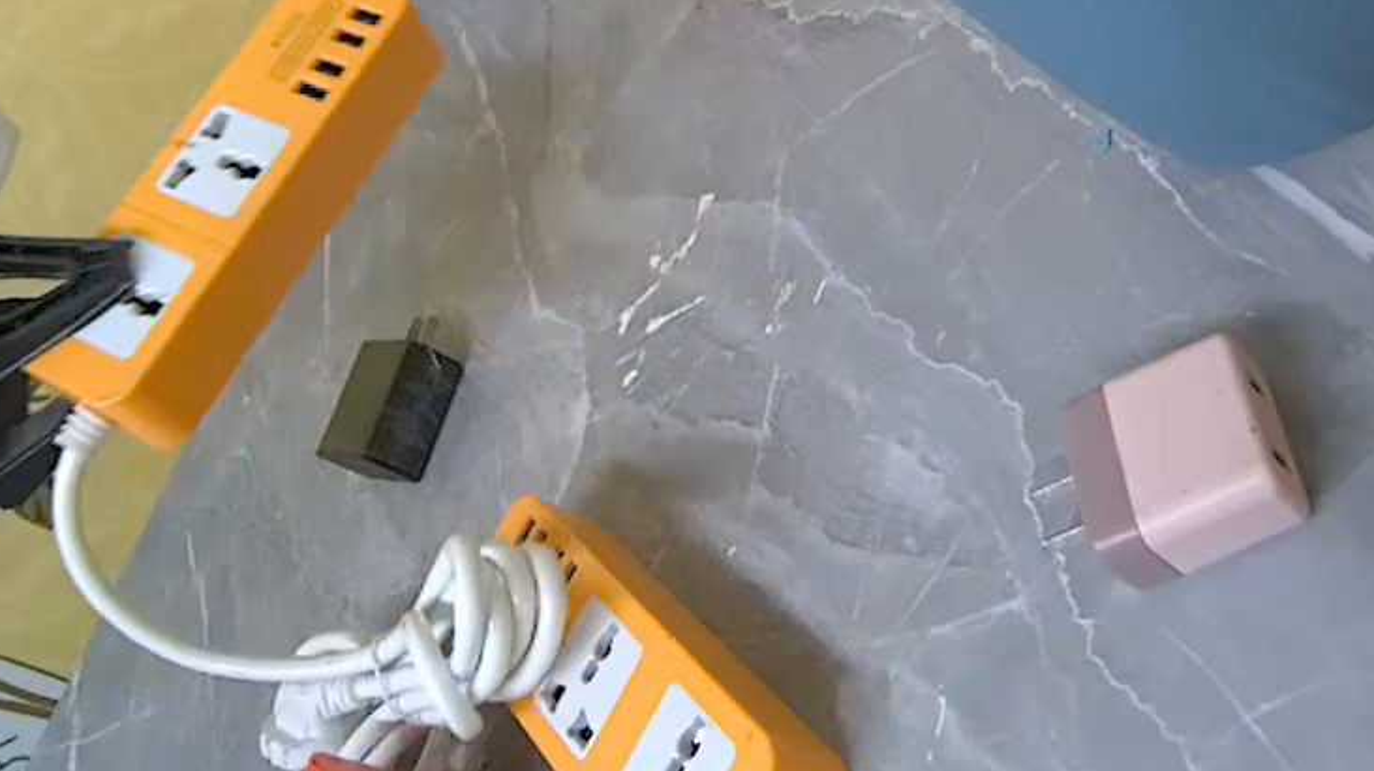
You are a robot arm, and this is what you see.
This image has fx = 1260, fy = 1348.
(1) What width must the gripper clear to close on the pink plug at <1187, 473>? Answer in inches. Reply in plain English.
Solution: A grasp on the pink plug at <1187, 473> requires a jaw opening of about 1.9 in.
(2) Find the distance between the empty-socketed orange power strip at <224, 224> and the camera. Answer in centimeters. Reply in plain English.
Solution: The distance from the camera to the empty-socketed orange power strip at <224, 224> is 36.8 cm.
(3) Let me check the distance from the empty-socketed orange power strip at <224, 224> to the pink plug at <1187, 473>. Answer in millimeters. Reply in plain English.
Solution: The estimated distance from the pink plug at <1187, 473> to the empty-socketed orange power strip at <224, 224> is 274 mm.
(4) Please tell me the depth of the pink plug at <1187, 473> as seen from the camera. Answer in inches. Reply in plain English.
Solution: Looking through the camera, the pink plug at <1187, 473> is about 11.1 in away.
